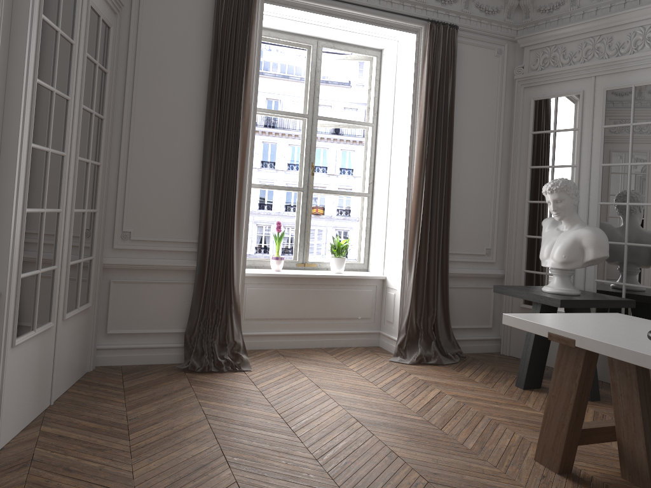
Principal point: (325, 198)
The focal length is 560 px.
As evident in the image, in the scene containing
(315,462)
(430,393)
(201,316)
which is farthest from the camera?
(201,316)

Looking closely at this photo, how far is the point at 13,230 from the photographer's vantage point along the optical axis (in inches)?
106

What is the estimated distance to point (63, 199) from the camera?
10.9 feet

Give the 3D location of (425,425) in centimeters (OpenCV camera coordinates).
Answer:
(61, 139, 345)

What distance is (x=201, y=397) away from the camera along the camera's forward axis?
3687mm

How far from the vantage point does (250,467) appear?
8.94 ft

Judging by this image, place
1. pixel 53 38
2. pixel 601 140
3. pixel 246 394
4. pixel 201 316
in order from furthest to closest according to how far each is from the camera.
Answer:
pixel 601 140, pixel 201 316, pixel 246 394, pixel 53 38

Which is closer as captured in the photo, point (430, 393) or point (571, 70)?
point (430, 393)

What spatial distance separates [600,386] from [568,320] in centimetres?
191

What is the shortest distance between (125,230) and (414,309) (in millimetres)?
2602

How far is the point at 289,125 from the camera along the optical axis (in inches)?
336

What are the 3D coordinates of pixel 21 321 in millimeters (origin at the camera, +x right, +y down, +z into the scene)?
(-1564, 635, 2889)

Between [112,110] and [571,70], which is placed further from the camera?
[571,70]

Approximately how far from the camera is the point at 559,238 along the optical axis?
4.45 m

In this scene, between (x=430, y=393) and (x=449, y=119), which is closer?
(x=430, y=393)

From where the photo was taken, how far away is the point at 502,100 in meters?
5.64

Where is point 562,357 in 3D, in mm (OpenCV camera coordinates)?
(1224, 822, 2903)

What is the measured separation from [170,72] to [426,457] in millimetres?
3313

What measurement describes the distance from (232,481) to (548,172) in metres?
4.00

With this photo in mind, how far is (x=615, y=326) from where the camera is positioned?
3018 millimetres

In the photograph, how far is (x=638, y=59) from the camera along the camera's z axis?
4.67 meters

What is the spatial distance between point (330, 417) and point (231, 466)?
89 centimetres

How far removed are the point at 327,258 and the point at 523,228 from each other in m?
3.77
